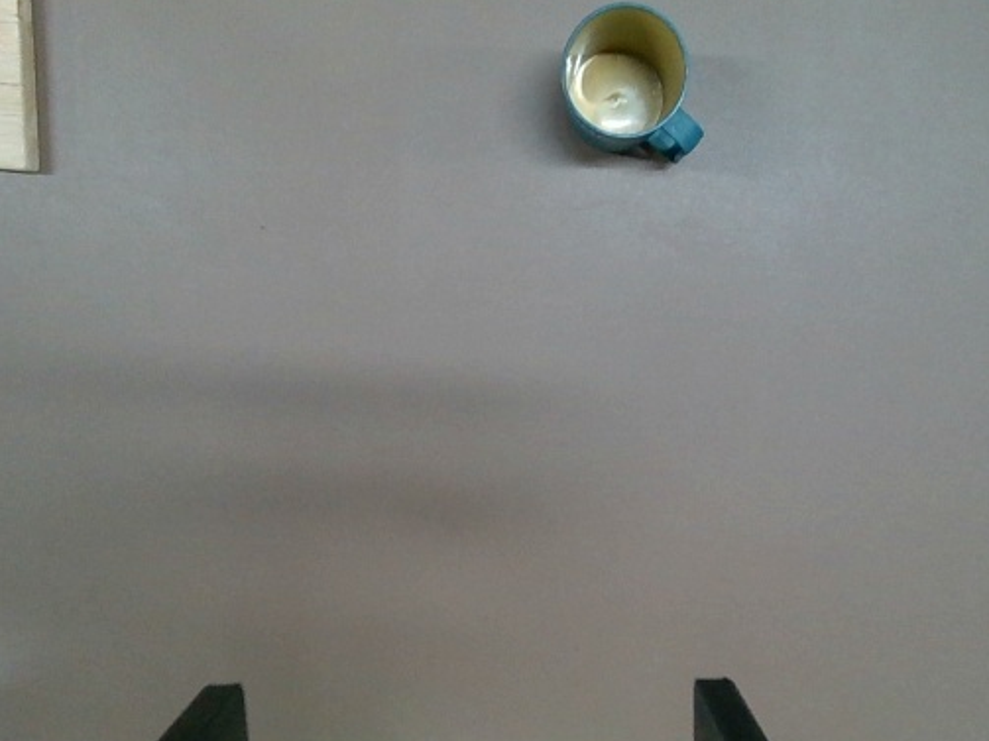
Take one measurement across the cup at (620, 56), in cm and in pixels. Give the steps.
Real size ≈ 9.5 cm
Endpoints: (609, 4), (640, 146)
Apparent size = √((640 - 609)² + (146 - 4)²) = 145 px
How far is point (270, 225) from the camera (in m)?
0.609
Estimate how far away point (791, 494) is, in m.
0.627
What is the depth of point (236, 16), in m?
0.579
